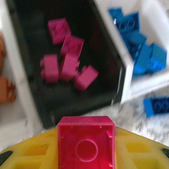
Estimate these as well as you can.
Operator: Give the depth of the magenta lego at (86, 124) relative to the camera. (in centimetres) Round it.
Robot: 8 centimetres
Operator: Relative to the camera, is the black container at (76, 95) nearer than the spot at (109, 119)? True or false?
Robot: False
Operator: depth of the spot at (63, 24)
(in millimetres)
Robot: 240 millimetres
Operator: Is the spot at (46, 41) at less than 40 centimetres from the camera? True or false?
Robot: True
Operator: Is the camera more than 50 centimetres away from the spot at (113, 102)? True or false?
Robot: False
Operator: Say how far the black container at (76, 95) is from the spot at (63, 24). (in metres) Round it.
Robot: 0.13 metres
